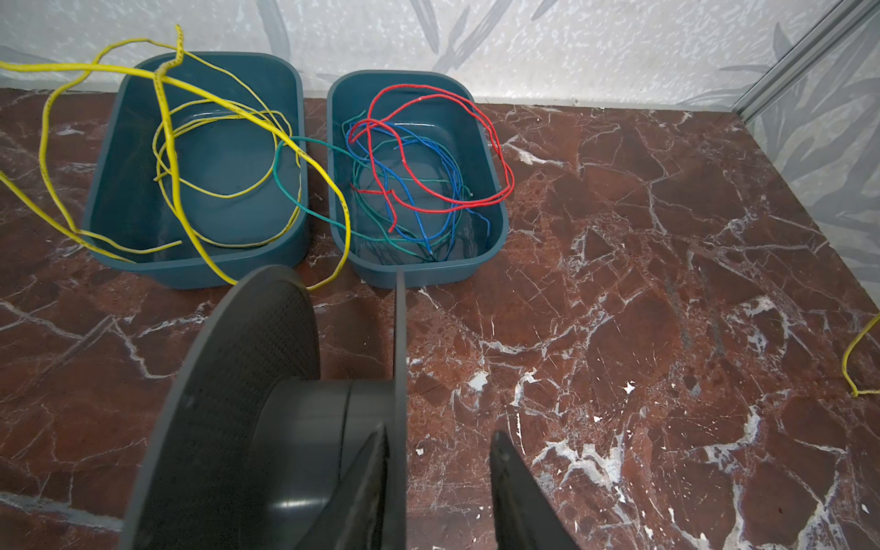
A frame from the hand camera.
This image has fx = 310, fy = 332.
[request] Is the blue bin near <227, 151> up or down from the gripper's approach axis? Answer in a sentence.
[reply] For pointing at the blue bin near <227, 151>, the required vertical shift in the end effector's frame is up.
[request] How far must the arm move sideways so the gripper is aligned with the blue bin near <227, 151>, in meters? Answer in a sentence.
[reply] I need to move sideways to line up with the blue bin near <227, 151>, and the move is 0.238 m left.
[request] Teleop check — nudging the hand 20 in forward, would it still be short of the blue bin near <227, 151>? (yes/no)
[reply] No
